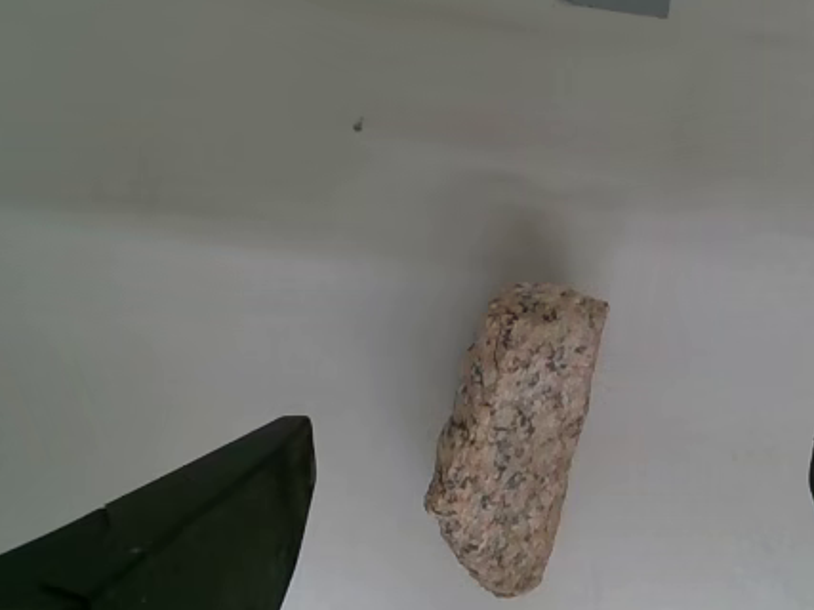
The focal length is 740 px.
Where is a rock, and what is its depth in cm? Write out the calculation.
Position in the image: (508, 445)
Endpoints: (475, 578), (548, 285)
Size in the image = sqrt((548 - 475)^2 + (578 - 285)^2) = 302 px
Actual size ≈ 5.8 cm
Depth = focal length * actual size / size in the image = 740 * 5.8 / 302 = 14.2 cm
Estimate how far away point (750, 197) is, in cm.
16.8
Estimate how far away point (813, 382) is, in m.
0.174
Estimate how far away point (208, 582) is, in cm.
7.6
